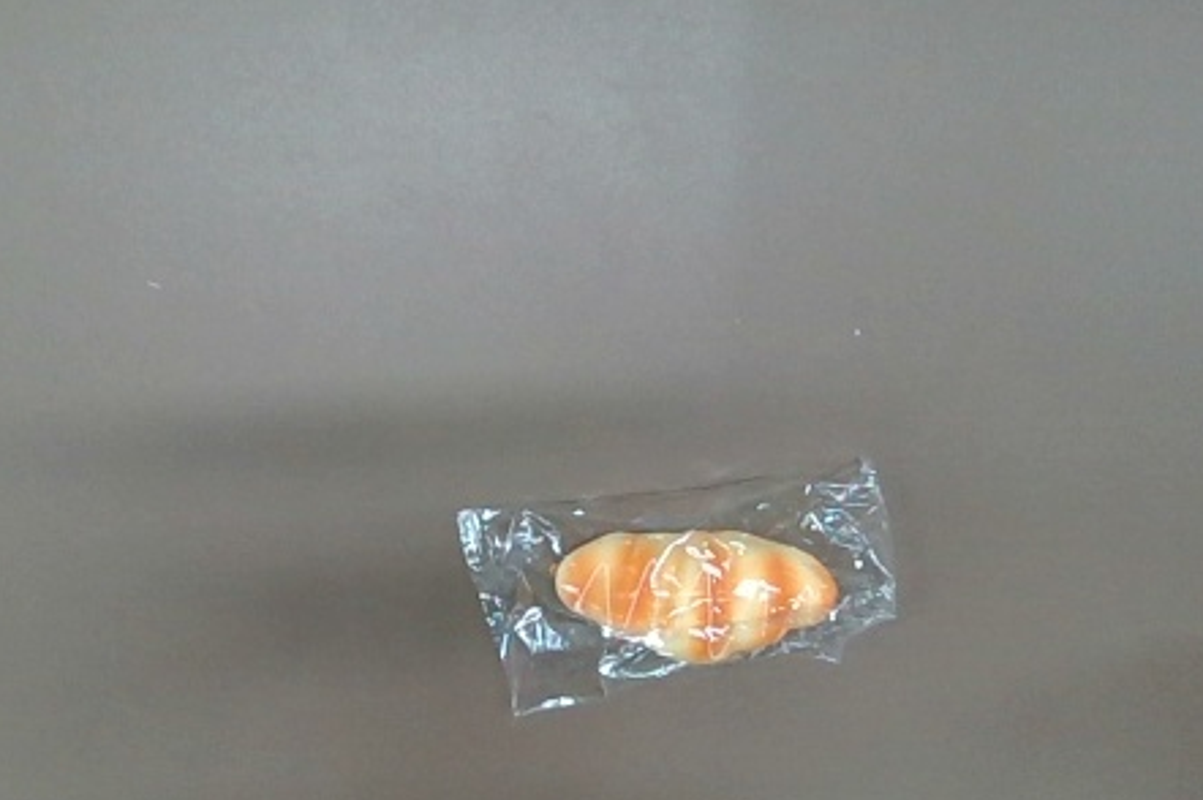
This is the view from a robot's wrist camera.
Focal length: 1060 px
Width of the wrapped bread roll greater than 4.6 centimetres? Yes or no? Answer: yes
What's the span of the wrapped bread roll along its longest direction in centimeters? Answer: roughly 13.1 centimetres
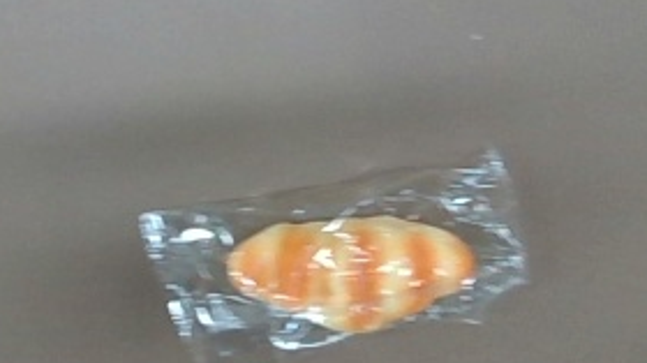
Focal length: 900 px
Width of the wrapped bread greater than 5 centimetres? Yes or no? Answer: yes
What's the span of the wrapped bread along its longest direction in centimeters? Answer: roughly 19.9 centimetres
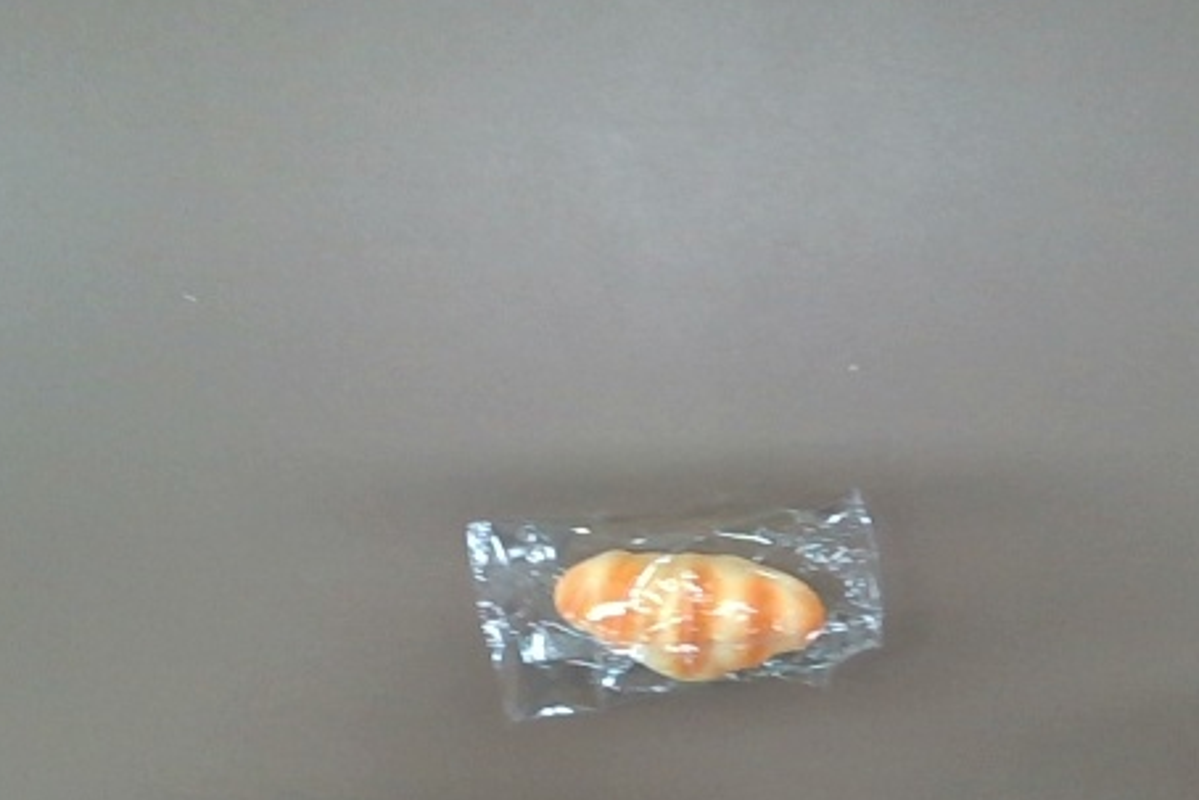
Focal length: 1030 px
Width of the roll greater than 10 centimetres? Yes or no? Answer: no
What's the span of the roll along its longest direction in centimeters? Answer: roughly 13.0 centimetres
